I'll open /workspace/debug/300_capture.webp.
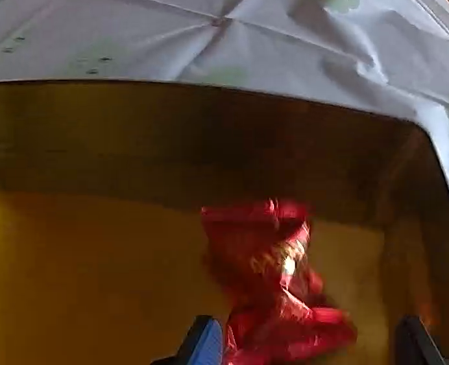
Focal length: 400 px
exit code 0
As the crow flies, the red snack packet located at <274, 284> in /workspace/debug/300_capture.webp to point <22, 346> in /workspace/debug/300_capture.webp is 119mm.
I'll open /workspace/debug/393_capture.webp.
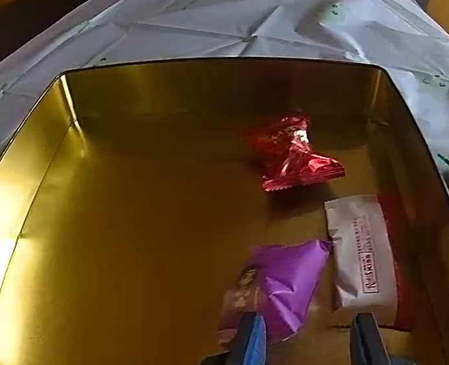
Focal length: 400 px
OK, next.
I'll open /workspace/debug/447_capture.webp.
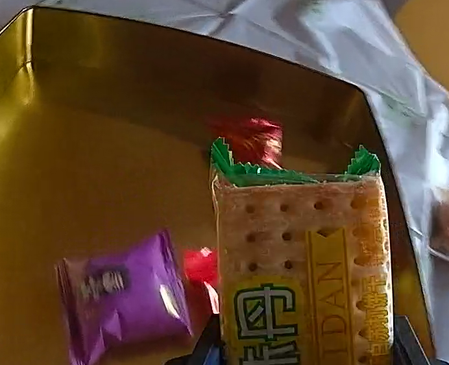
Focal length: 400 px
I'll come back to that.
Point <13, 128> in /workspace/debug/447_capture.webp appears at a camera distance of 243mm.
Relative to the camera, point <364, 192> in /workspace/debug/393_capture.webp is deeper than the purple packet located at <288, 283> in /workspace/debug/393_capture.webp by 92mm.
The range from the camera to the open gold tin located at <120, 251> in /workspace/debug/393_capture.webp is 245mm.
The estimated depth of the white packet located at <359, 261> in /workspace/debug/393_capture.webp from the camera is 201mm.
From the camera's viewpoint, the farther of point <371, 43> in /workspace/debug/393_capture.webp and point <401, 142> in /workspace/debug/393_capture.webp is point <371, 43> in /workspace/debug/393_capture.webp.
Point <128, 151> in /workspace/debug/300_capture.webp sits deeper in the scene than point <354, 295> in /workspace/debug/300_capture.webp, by 35mm.
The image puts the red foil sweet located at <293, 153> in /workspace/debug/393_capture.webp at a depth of 248mm.
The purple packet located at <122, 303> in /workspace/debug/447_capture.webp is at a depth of 166mm.
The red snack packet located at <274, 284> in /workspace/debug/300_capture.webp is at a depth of 145mm.
